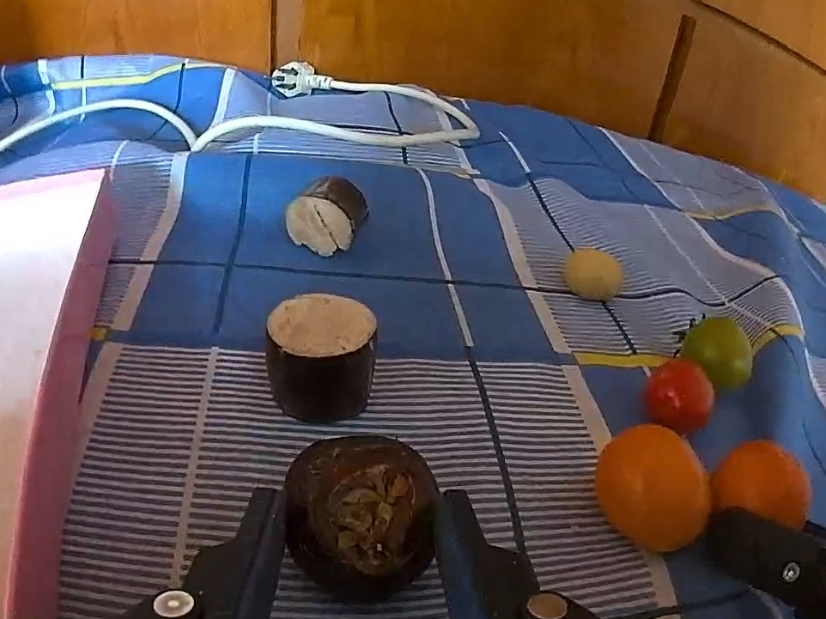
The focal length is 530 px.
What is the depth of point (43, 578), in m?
0.10
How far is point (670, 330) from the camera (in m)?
0.22
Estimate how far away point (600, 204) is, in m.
0.30
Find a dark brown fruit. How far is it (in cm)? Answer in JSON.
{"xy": [359, 494], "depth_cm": 11.8}
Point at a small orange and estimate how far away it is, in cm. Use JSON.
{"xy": [650, 475], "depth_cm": 12.8}
